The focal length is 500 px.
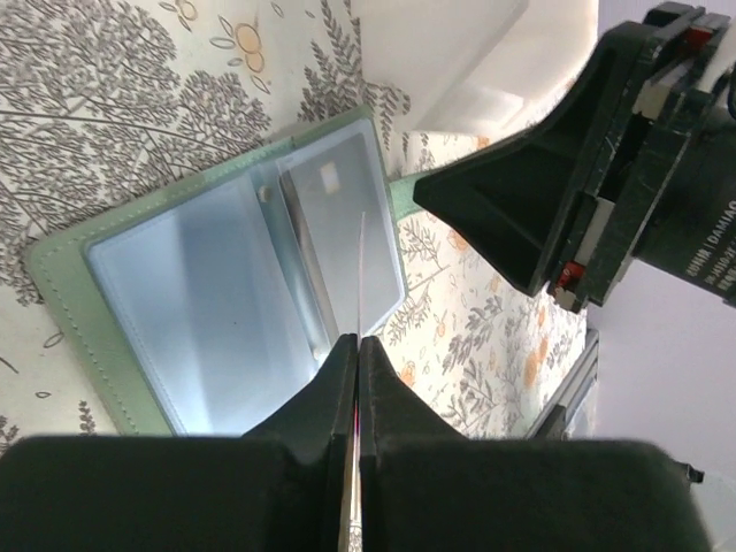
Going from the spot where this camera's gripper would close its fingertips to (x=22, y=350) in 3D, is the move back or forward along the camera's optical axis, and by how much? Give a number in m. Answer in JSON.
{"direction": "back", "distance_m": 0.024}

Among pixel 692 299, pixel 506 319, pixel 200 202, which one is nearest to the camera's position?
pixel 200 202

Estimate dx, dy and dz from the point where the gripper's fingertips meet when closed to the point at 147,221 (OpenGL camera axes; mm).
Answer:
(-64, 37, 0)

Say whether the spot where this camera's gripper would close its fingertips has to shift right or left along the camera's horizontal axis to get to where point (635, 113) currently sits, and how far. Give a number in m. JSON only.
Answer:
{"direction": "right", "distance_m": 0.082}

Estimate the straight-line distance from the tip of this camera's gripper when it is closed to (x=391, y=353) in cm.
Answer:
12.4

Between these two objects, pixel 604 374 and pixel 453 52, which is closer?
pixel 453 52

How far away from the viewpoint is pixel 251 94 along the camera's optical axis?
0.18 meters

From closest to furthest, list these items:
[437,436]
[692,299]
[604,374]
[437,436], [692,299], [604,374]

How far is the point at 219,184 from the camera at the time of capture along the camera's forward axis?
0.17 m

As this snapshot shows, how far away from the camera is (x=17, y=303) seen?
0.406ft

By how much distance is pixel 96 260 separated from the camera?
13.7 centimetres

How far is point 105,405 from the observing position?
14.4 cm

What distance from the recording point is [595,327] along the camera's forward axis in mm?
738

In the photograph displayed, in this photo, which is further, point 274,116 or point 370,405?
point 274,116

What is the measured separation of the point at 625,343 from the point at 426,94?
64.3 centimetres

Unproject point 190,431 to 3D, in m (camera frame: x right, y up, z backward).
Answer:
(-0.060, -0.052, -0.164)

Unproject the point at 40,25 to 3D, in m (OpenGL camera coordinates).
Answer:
(-0.082, 0.063, -0.123)

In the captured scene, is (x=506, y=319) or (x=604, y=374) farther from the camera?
(x=604, y=374)

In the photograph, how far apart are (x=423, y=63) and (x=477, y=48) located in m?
0.03

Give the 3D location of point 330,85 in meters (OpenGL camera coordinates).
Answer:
(-0.016, 0.082, -0.213)

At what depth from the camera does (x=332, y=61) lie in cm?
21.3

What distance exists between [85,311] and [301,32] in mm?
133

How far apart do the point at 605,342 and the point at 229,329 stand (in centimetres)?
69.6

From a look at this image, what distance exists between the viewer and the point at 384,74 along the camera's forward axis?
0.22 m

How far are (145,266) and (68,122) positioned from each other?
0.144ft

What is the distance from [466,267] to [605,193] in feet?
0.58

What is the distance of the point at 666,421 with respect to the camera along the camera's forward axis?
2.327 feet
